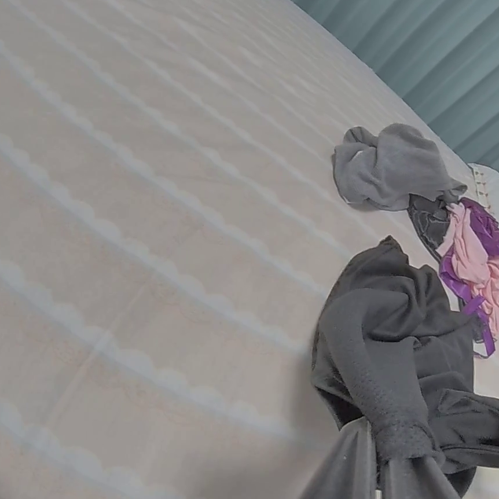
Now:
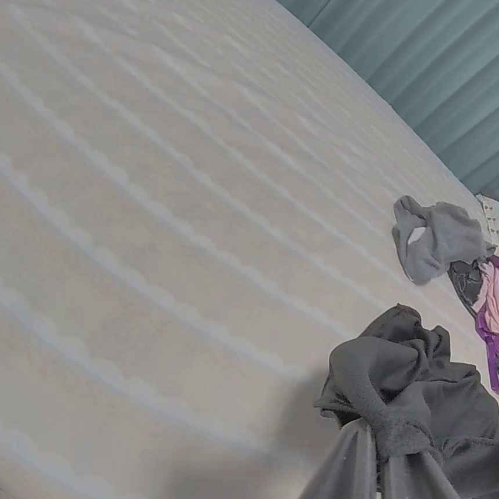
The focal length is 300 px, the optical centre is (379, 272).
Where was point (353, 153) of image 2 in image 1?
[303, 87]
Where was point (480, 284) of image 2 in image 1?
[447, 224]
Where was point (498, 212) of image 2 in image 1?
[489, 177]
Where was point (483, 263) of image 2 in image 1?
[452, 203]
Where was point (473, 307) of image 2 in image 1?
[437, 249]
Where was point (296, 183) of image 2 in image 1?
[213, 93]
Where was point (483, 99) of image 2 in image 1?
[473, 66]
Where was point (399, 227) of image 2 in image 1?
[338, 148]
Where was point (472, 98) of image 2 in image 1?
[461, 65]
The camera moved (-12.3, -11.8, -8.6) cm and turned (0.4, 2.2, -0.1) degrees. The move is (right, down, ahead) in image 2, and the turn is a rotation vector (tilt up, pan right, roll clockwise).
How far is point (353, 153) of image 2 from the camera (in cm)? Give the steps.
In image 1: (303, 87)
Lens distortion: too large to triangulate
Depth ≈ 64.0 cm
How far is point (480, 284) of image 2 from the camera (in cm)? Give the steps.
In image 1: (447, 224)
Lens distortion: small
Corrected for the turn = (447, 224) rotated by (-0.4, -2.2, 0.1) degrees = (435, 227)
Parallax in y = 227 − 284 = -57 px
Pixels from centre = 227 − 272 = -45 px
Depth = (focal length × move down − pixels from centre × move ahead) ÷ parallax = (300 × (-11.8) − (-45) × (-8.6)) ÷ (-57) = (-3540 − 387) ÷ (-57) = -3927 ÷ (-57) = 68.9 cm
